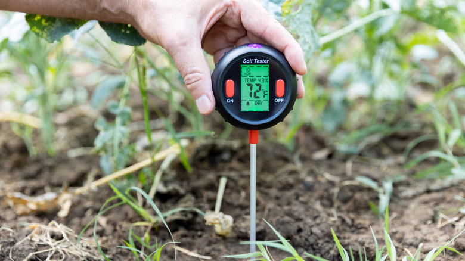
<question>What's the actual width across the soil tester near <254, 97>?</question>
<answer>Best guess: 0.067m.</answer>
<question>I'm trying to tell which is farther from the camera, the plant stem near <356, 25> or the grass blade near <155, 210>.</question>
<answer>The plant stem is the farther one.</answer>
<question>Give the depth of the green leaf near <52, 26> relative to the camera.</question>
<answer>About 0.573m from the camera.</answer>
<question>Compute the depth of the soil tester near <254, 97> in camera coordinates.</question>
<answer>That's 0.510m.</answer>
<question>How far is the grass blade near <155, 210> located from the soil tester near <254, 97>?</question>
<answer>Roughly 0.128m in a straight line.</answer>
